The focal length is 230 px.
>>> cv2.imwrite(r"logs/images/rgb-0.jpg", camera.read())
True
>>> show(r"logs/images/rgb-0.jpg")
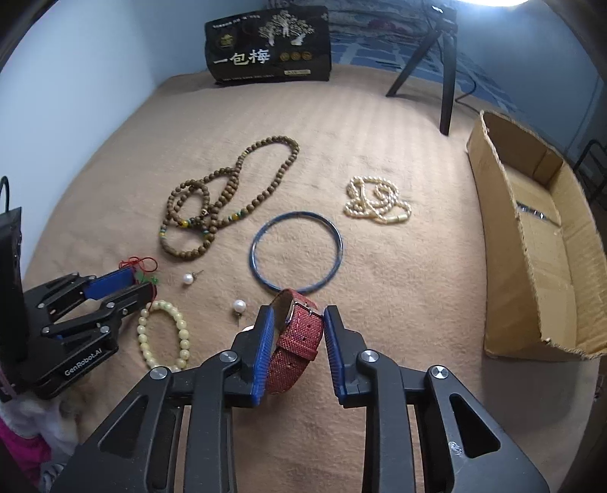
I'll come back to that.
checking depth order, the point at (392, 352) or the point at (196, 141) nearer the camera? Of the point at (392, 352) and the point at (196, 141), the one in front from the camera's view is the point at (392, 352).
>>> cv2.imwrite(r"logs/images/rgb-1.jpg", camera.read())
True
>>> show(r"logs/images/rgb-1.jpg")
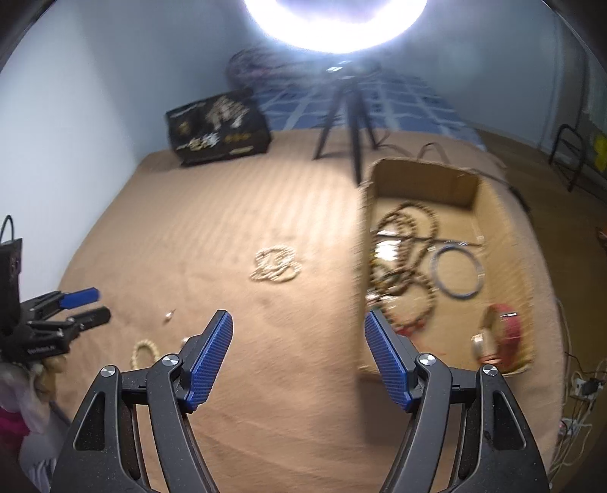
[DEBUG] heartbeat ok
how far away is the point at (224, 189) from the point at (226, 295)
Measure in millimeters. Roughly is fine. The Euclidean distance from the point at (226, 295) to the point at (224, 189) measures 228 millimetres.
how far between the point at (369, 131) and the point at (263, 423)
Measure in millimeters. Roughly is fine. Measured point to point, the point at (369, 131) and the point at (263, 423) are 471 millimetres apart.
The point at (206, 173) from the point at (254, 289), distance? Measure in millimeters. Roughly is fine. The direct distance between the point at (206, 173) and the point at (254, 289) works out to 325 millimetres.
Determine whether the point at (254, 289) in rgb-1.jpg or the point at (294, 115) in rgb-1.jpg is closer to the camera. Between the point at (254, 289) in rgb-1.jpg and the point at (294, 115) in rgb-1.jpg, the lens is nearest to the point at (254, 289) in rgb-1.jpg.
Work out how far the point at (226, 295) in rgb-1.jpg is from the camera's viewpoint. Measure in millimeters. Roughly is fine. The camera sees the point at (226, 295) in rgb-1.jpg at a depth of 266 millimetres.
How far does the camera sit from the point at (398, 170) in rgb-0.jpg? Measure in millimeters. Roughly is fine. The image puts the point at (398, 170) in rgb-0.jpg at a depth of 209 millimetres.
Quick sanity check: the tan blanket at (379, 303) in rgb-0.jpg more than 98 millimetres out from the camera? Yes.
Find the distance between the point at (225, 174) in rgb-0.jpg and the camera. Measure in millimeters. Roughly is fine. The point at (225, 174) in rgb-0.jpg is at a depth of 228 millimetres.
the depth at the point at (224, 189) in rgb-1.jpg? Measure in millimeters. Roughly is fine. From the lens, the point at (224, 189) in rgb-1.jpg is about 409 millimetres away.
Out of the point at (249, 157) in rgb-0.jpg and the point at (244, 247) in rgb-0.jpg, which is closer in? When the point at (249, 157) in rgb-0.jpg and the point at (244, 247) in rgb-0.jpg are compared by distance to the camera, the closer is the point at (244, 247) in rgb-0.jpg.
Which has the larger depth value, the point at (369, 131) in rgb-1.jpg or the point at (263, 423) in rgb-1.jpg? Looking at the point at (369, 131) in rgb-1.jpg and the point at (263, 423) in rgb-1.jpg, the one further back is the point at (369, 131) in rgb-1.jpg.
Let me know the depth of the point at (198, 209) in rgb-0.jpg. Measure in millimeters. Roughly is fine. The distance from the camera to the point at (198, 209) in rgb-0.jpg is 208 millimetres.
